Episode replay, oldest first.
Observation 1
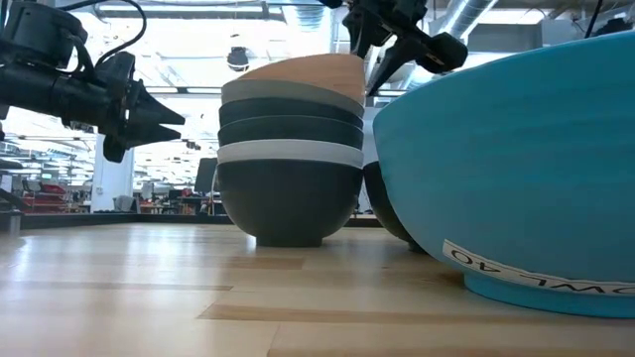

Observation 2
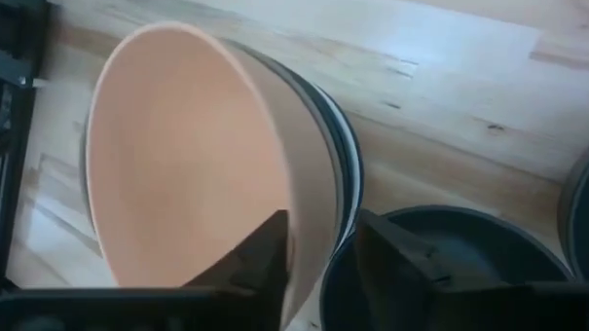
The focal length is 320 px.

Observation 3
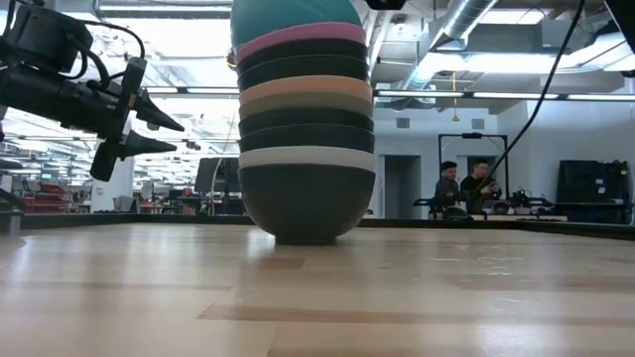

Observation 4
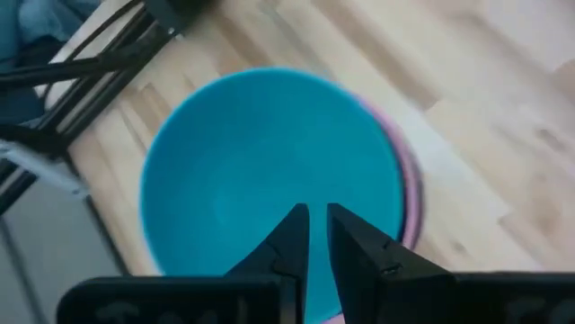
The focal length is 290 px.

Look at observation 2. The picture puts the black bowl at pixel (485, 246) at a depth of 228mm.
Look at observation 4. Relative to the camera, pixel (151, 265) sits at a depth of 471mm.
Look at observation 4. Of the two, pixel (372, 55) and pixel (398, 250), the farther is pixel (372, 55).
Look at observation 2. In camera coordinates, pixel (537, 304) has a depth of 36mm.
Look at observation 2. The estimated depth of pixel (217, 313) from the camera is 36mm.
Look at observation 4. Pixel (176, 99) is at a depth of 494mm.
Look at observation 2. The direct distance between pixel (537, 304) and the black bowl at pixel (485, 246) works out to 225mm.
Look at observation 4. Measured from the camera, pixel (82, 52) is 563mm away.
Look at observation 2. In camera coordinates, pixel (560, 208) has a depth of 206mm.
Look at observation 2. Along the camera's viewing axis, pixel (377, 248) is 82mm out.
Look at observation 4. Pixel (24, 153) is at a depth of 471mm.
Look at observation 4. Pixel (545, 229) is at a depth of 322mm.
